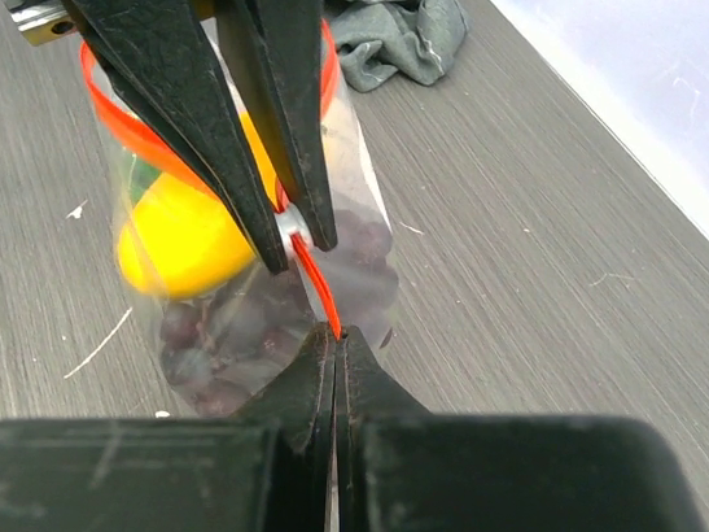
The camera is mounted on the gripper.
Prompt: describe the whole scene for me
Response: A clear bag with an orange-red trim holds a bright yellow item and a lot of dark purple, grape-like fruit, sitting on a grey wood-grain surface. Black gripper jaws are at the bag's top around a small whitish piece, and another set of dark pointed jaws in the foreground meets a thin orange-red cord. A crumpled grey-green cloth lies behind the bag.

Prompt: So is the food at column 183, row 234 further from the camera than 300 millimeters, would you say? Answer yes or no.
Response: no

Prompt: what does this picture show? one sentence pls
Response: Dark gripper jaws working at the orange-red cord of a clear bag with a yellow item and dark round fruit inside, on a grey wood-grain surface.

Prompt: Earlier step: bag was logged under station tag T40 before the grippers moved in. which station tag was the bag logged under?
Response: T40

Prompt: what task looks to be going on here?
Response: Handling a bag's drawstring

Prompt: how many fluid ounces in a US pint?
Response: 16 fl oz

